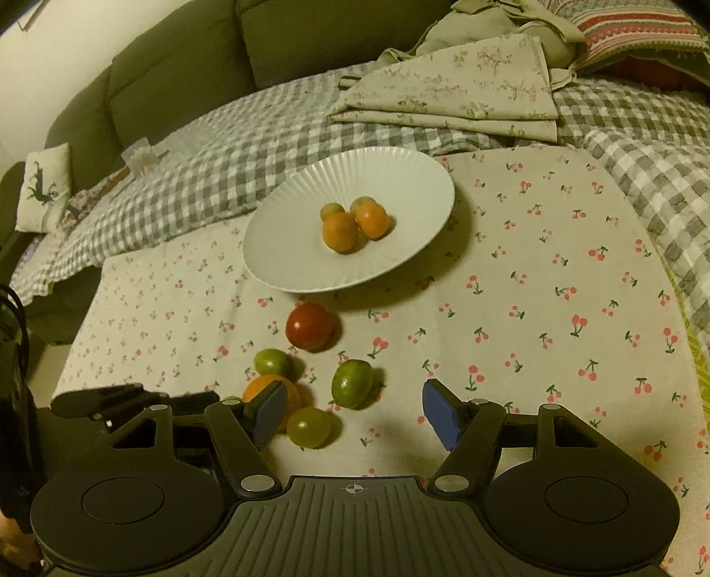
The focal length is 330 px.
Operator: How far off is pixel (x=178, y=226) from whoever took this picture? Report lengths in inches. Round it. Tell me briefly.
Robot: The estimated depth of pixel (x=178, y=226) from the camera is 18 inches.
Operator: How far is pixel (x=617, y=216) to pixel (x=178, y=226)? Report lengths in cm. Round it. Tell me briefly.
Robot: Pixel (x=617, y=216) and pixel (x=178, y=226) are 56 centimetres apart.
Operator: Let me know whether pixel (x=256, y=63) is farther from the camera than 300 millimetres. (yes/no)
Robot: Yes.
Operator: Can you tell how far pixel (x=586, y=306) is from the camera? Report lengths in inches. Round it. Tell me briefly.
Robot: Looking through the camera, pixel (x=586, y=306) is about 8 inches away.
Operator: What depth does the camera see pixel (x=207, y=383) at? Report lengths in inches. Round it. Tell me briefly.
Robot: The depth of pixel (x=207, y=383) is 11 inches.
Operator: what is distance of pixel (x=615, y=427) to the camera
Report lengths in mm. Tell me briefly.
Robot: Pixel (x=615, y=427) sits 150 millimetres from the camera.
